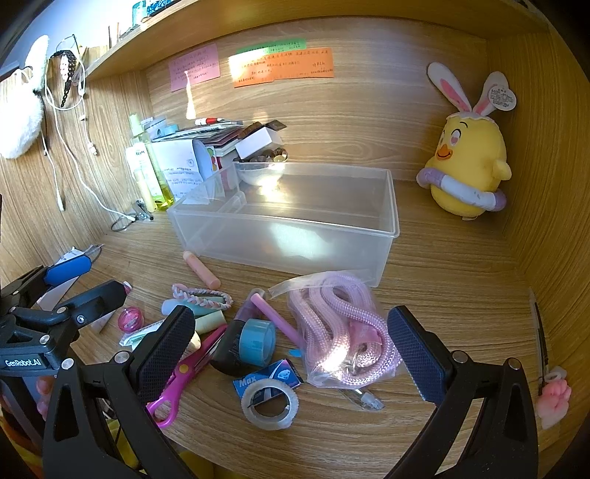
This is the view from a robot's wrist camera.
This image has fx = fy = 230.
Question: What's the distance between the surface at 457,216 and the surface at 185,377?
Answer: approximately 17.0 inches

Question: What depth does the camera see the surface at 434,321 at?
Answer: approximately 7.1 inches

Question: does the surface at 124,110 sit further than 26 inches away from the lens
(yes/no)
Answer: no

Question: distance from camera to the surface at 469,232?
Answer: approximately 10.8 inches

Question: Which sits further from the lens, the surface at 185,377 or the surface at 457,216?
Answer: the surface at 457,216

